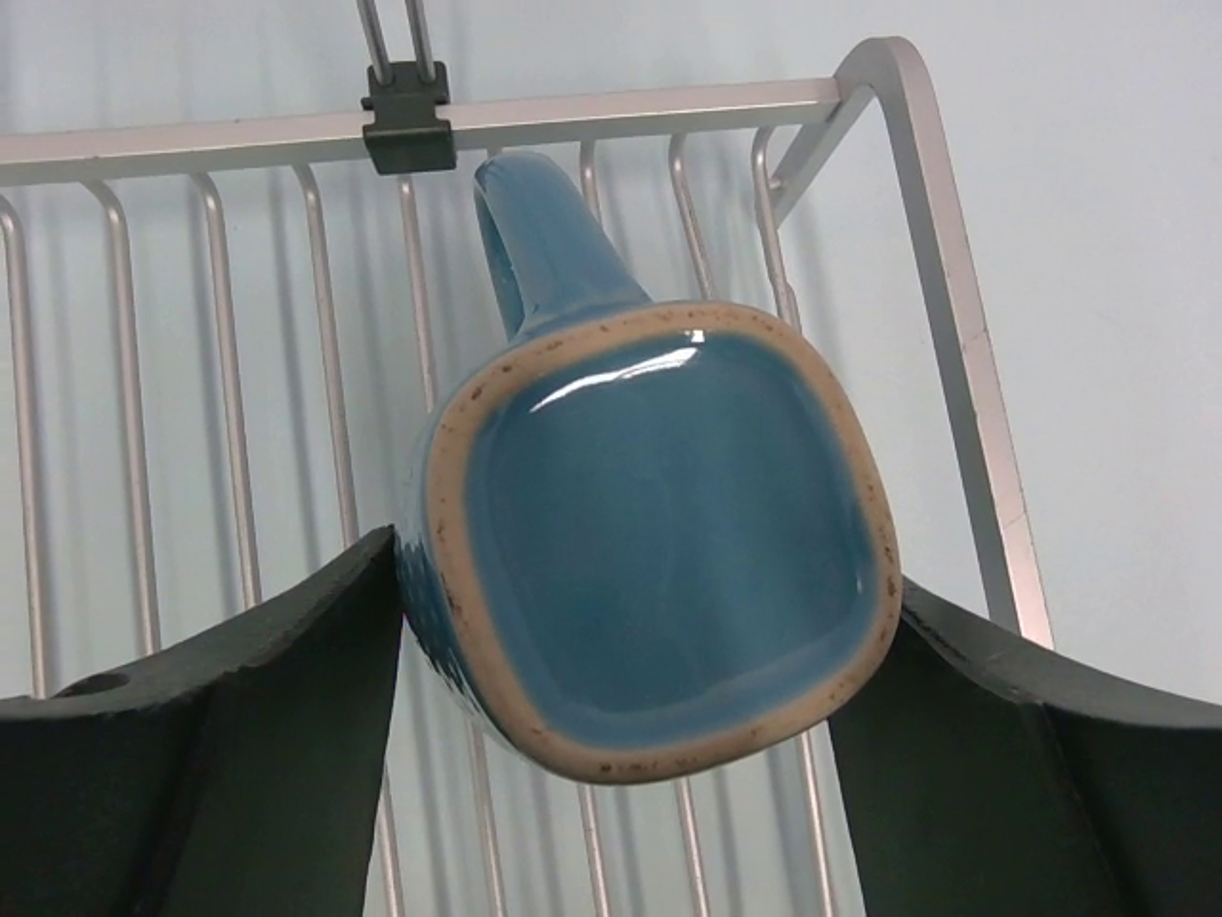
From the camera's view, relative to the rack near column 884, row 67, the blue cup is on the left.
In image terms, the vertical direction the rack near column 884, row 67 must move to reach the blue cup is down.
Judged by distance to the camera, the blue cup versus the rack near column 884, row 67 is closer.
